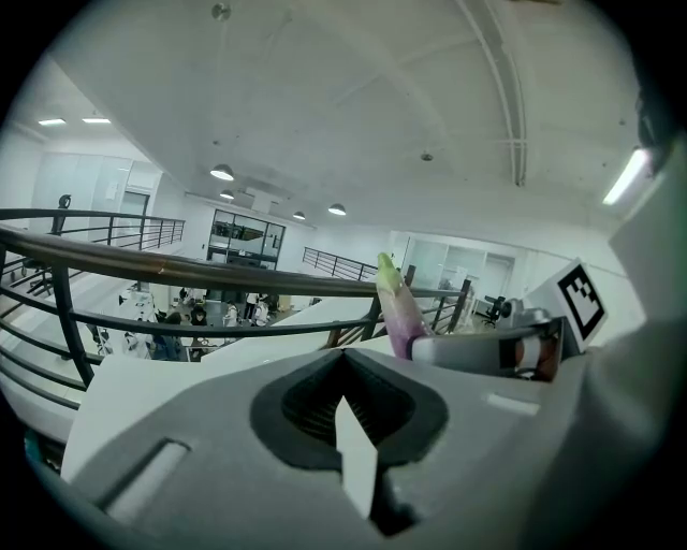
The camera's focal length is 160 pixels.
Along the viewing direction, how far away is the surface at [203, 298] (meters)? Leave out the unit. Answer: 6.076
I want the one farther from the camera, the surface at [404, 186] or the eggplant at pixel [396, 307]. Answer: surface at [404, 186]
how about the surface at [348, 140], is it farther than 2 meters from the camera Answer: yep
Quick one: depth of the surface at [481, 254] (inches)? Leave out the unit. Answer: 172.5
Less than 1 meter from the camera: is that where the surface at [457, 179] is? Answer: nope
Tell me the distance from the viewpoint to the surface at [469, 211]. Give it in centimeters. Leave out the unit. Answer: 338.6
